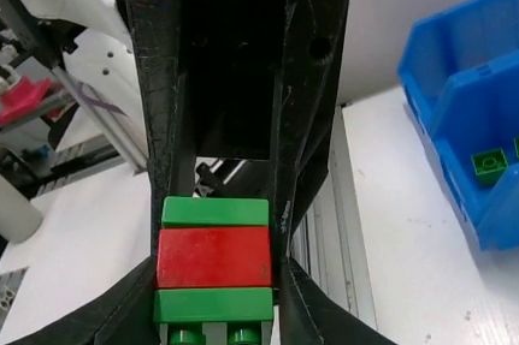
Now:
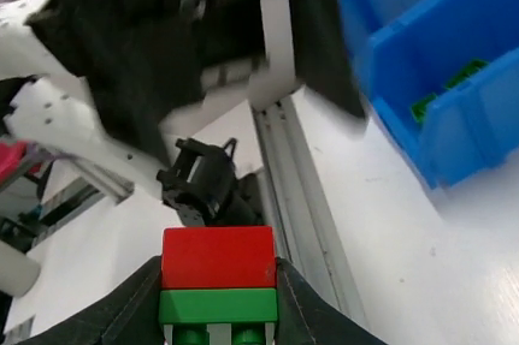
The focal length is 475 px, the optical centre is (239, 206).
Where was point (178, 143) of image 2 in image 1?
hidden
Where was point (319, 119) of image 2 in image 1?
[369, 141]
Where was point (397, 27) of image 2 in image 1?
[485, 72]
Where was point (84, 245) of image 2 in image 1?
[93, 208]
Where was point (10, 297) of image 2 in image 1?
[5, 240]
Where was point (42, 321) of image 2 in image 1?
[35, 275]
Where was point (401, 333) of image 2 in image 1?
out of view
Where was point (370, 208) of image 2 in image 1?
[407, 251]
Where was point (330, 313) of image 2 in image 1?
on the gripper
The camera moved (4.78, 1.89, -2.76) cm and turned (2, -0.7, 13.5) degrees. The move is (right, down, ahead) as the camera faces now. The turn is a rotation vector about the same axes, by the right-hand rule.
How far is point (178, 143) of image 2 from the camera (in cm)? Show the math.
In image 1: hidden, so can't triangulate
Depth by eye ≈ 53.2 cm
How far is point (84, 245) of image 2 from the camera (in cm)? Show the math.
In image 1: (93, 208)
Lens distortion: small
Without the rotation = (93, 208) rotated by (-2, 0.7, -13.5) degrees = (105, 258)
Shift in x = 105 − 84 = 21 px
Pixels from centre = 105 − 239 = -134 px
Depth = (focal length × move right − pixels from centre × move ahead) ÷ shift = (475 × 4.78 − (-134) × (-2.76)) ÷ 21 = (2270.5 − 369.84) ÷ 21 = 1900.66 ÷ 21 = 90.5 cm
